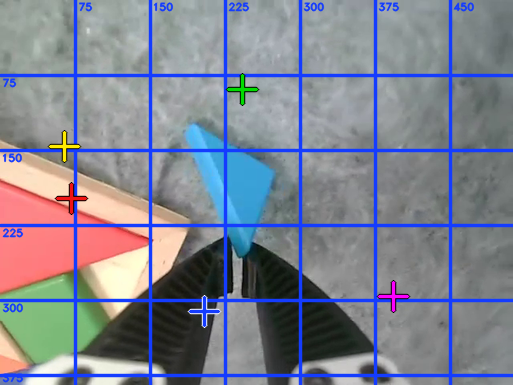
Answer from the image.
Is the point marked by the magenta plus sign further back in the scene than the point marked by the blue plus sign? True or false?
true

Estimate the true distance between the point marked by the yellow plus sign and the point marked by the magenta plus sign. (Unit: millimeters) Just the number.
148

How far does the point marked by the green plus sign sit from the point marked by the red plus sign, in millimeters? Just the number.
71

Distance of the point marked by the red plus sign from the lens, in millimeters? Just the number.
129

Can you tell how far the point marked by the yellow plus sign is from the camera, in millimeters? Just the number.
134

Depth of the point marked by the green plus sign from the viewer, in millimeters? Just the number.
128

